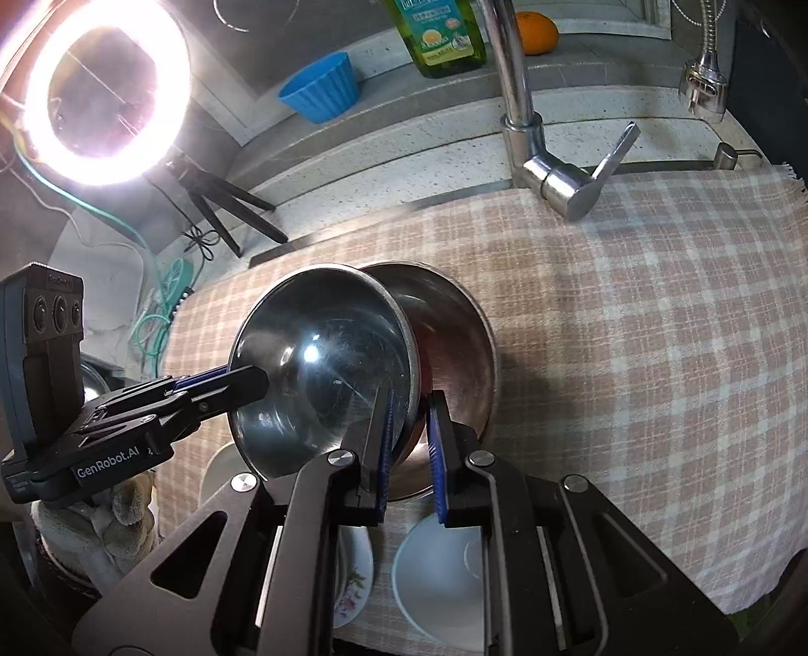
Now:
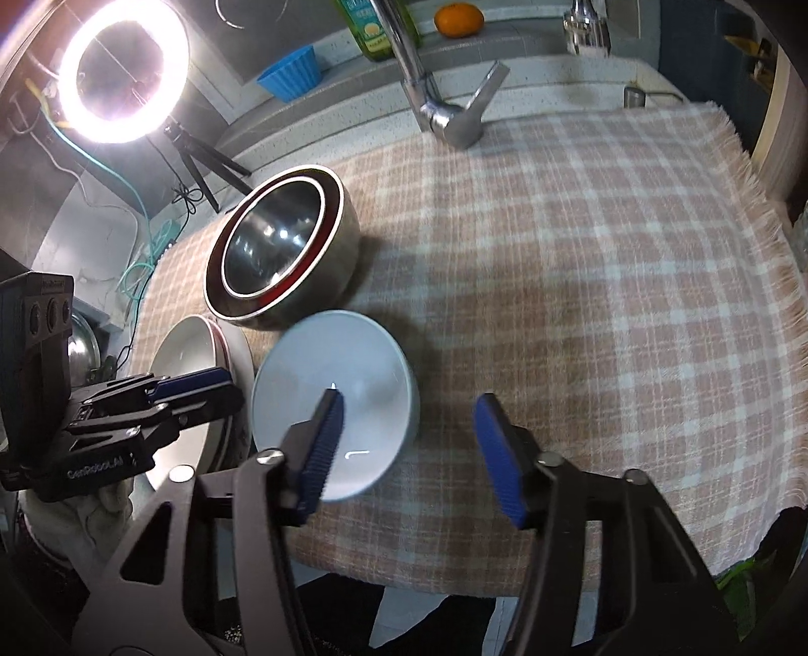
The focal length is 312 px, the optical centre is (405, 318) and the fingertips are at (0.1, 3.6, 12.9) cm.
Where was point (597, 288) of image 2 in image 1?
[711, 410]
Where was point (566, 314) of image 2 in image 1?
[686, 440]
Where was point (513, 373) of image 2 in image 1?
[640, 501]
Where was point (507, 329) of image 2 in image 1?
[638, 461]
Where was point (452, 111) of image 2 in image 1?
[573, 176]
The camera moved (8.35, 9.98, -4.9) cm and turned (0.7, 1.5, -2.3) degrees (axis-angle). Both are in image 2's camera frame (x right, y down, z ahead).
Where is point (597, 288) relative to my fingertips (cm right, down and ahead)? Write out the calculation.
In image 1: (711, 410)
Lens distortion: too large to triangulate
Depth ≈ 18.8 cm
Right of the camera ≈ 13.5 cm
Down from the camera ≈ -2.1 cm
From the fingertips = (right, down, depth) - fingertips = (13.5, -2.1, 18.8) - (0.1, 3.6, 12.9) = (13.4, -5.7, 5.9) cm
Between the fingers? no
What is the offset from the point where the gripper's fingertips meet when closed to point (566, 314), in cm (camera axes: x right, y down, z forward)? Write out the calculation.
In image 1: (686, 440)
Lens distortion: too large to triangulate
Depth ≈ 19.1 cm
Right of the camera ≈ 10.9 cm
Down from the camera ≈ -0.3 cm
From the fingertips = (right, down, depth) - fingertips = (10.9, -0.3, 19.1) - (0.1, 3.6, 12.9) = (10.8, -3.9, 6.2) cm
Between the fingers? no
